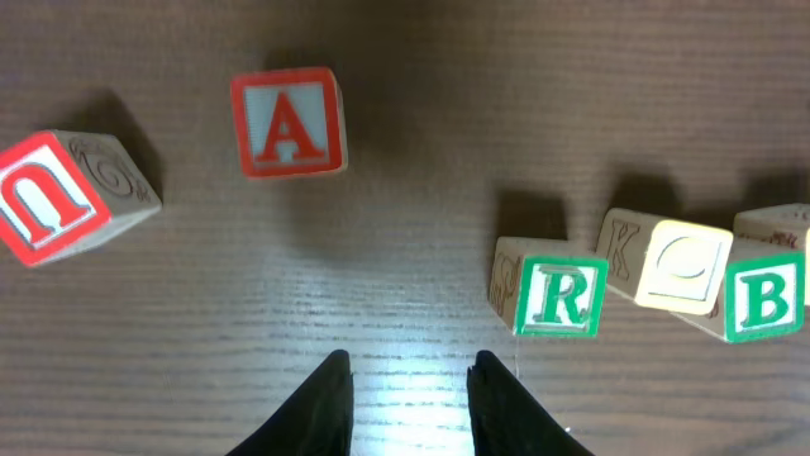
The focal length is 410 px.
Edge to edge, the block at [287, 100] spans 1.2in.
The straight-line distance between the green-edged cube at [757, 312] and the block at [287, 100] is 6.8in.
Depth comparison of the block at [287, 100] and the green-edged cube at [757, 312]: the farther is the green-edged cube.
